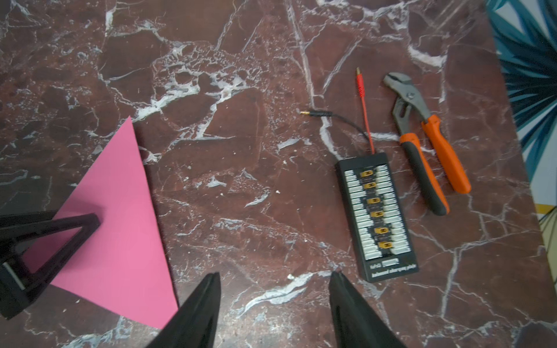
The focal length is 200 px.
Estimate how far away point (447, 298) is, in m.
0.25
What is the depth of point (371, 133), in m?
0.29
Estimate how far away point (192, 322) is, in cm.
6.6
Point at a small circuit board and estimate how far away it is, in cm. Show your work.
Pixel: (385, 255)
Edges: (348, 223), (401, 211)
Size in pixels = √((401 − 348)² + (223 − 211)²) = 54 px
Actual size ≈ 7.0 cm
Depth = focal length × actual size / size in pixels = 200 × 7.0 / 54 = 25.9 cm
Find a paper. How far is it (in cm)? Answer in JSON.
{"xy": [117, 272], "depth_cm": 23.7}
